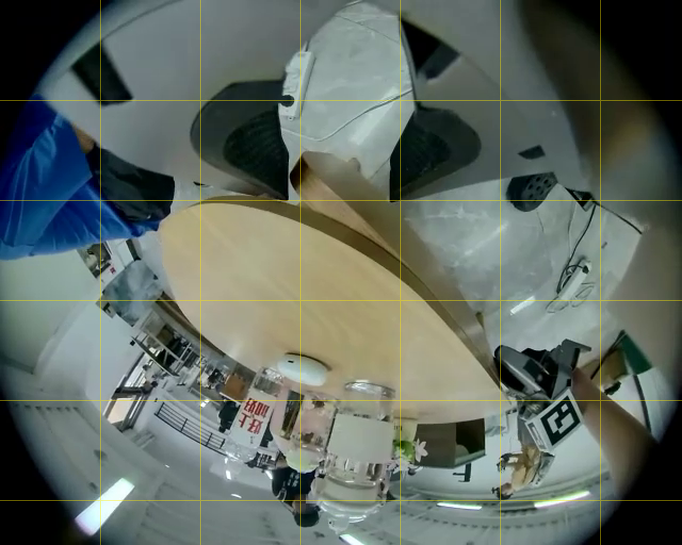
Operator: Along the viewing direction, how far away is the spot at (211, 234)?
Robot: approximately 83 millimeters
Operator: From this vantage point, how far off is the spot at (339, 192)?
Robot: approximately 76 millimeters
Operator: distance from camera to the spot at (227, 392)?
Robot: approximately 1953 millimeters
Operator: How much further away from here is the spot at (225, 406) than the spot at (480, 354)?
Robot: approximately 2074 millimeters
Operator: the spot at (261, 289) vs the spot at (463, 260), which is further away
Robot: the spot at (463, 260)
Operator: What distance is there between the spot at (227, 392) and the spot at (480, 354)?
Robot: approximately 3254 millimeters
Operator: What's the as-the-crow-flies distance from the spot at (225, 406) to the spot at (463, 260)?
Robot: approximately 4074 millimeters
